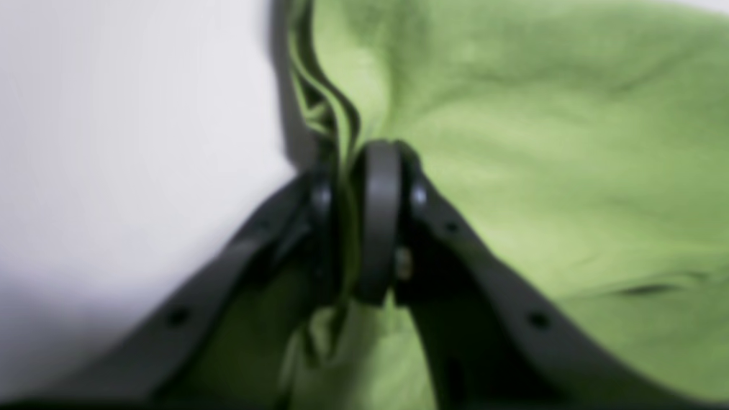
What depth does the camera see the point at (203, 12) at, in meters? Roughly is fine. 0.11 meters.
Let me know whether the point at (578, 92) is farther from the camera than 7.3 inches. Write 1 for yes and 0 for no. 0
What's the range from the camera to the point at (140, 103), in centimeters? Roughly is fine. 11 centimeters.
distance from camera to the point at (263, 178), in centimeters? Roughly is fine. 13 centimeters.
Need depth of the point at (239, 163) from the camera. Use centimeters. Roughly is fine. 12 centimeters.
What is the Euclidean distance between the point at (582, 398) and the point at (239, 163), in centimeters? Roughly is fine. 11 centimeters.
